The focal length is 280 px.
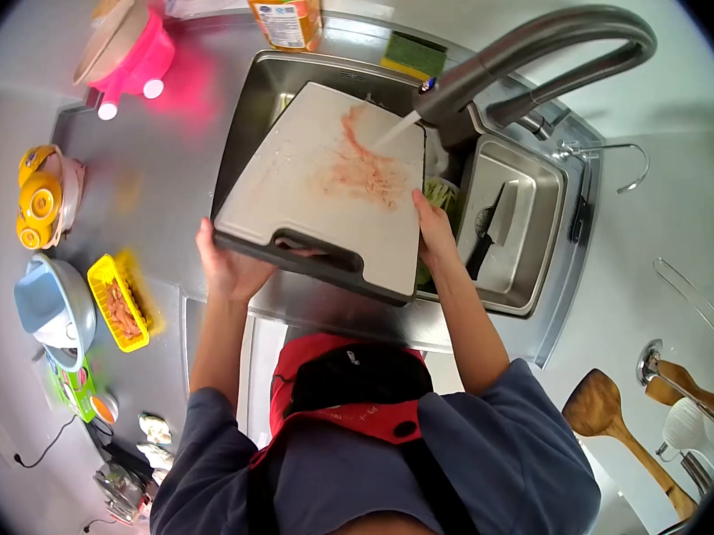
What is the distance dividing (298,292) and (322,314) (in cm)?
7.1

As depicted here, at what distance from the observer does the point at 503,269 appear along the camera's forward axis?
24.28 inches

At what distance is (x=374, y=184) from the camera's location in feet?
1.28

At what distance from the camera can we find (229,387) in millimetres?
348

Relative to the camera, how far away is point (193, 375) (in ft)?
1.06

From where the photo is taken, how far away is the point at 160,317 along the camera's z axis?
495 millimetres

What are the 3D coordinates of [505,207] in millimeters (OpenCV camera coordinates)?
(361, -144, 585)

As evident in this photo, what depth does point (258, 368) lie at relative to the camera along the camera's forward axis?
1.40 m

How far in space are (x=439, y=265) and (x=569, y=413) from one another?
12.39 inches

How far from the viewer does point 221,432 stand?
26.1cm

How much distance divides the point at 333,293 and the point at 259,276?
0.26 meters

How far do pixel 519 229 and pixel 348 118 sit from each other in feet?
1.59

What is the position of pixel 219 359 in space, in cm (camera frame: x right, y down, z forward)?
(-18.7, 12.7, 32.7)

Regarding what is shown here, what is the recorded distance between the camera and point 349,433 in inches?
10.03

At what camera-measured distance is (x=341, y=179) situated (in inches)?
14.69

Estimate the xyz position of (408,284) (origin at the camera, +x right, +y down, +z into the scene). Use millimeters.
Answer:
(65, 22, 344)

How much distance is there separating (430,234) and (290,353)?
446 millimetres

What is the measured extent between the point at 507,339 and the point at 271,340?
116.0 centimetres
